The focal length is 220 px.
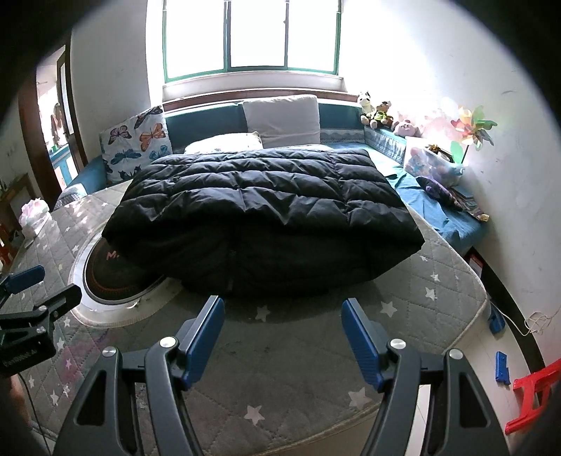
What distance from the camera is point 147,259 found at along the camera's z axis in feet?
0.765

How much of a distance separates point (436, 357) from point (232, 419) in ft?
0.624

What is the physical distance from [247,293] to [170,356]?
0.174 m

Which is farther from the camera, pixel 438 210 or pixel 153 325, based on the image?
pixel 438 210

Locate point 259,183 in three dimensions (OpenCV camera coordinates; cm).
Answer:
(-2.8, -7.0, 26.0)

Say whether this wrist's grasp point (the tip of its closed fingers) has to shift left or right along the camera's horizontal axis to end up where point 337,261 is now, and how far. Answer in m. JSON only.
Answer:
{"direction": "right", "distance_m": 0.061}

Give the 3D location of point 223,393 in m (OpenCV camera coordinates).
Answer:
(-0.060, 0.156, 0.172)

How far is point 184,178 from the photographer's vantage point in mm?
270

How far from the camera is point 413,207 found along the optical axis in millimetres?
911

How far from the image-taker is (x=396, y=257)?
0.234 meters

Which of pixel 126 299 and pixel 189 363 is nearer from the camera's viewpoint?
pixel 189 363

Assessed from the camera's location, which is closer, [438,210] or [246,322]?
[246,322]

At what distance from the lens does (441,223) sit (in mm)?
810

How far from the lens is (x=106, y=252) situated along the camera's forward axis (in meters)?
0.288

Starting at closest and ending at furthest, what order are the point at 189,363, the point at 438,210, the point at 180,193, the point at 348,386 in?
the point at 189,363 < the point at 348,386 < the point at 180,193 < the point at 438,210

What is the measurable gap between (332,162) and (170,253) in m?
0.260

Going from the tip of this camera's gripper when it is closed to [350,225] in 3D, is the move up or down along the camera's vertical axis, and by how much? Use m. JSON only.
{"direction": "up", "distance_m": 0.052}

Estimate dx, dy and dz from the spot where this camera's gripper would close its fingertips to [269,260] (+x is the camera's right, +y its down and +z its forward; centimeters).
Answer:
(-1.5, -1.5, 9.7)

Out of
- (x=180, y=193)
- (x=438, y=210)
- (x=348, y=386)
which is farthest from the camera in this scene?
(x=438, y=210)

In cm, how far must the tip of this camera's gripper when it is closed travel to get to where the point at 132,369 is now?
9.5

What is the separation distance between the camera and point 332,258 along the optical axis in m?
0.232

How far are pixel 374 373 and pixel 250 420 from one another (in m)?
0.165

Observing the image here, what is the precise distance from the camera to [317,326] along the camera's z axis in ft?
0.768

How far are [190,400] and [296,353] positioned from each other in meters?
0.127

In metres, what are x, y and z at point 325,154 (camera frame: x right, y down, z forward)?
(0.072, -0.139, 0.327)

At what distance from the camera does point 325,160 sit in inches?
12.18

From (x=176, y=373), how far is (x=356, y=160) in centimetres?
34.4
